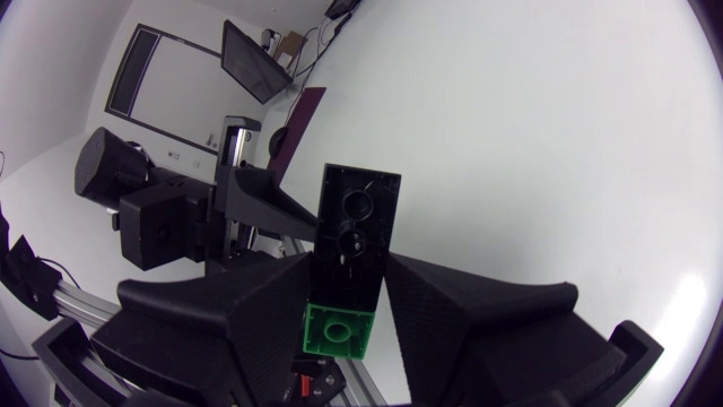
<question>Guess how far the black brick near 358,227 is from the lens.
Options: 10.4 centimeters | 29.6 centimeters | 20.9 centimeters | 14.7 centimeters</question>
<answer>10.4 centimeters</answer>
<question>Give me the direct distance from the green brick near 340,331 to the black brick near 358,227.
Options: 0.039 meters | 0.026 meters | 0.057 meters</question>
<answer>0.057 meters</answer>
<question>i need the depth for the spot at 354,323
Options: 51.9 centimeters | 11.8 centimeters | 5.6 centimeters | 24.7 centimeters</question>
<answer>11.8 centimeters</answer>
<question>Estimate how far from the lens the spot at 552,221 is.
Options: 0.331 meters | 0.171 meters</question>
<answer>0.171 meters</answer>
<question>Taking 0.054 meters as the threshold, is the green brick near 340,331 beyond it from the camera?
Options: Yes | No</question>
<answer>Yes</answer>
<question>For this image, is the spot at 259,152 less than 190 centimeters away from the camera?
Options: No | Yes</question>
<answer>Yes</answer>
